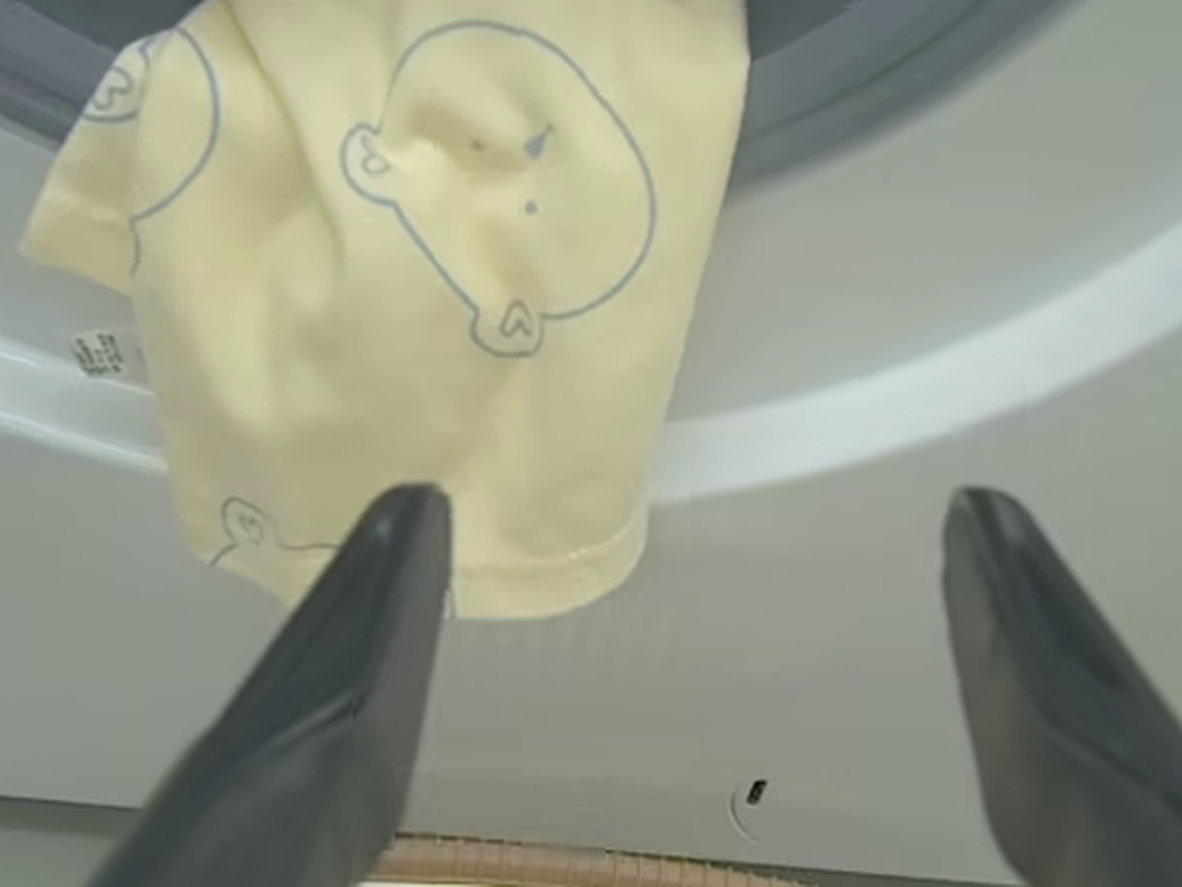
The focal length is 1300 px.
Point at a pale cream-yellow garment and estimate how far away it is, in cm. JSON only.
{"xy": [390, 172], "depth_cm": 27.9}
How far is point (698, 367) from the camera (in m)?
0.339
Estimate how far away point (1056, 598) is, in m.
0.091
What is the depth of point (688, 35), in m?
0.280
